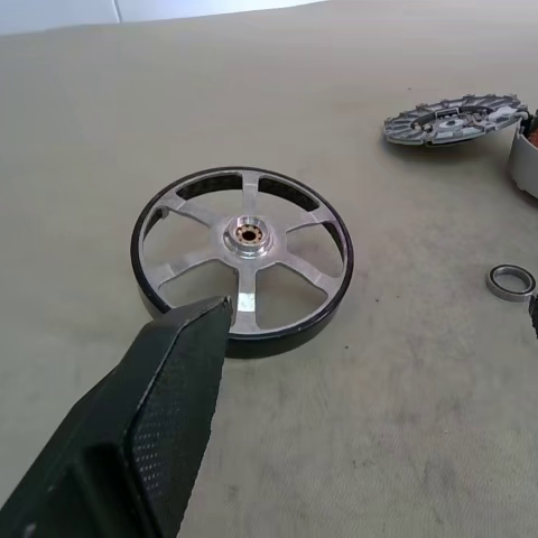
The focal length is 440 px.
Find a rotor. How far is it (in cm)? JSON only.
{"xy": [246, 249], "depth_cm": 15.0}
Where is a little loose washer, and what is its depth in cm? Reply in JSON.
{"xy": [512, 281], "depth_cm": 18.6}
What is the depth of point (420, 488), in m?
0.12
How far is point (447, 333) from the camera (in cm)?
16.3
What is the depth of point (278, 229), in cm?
15.9
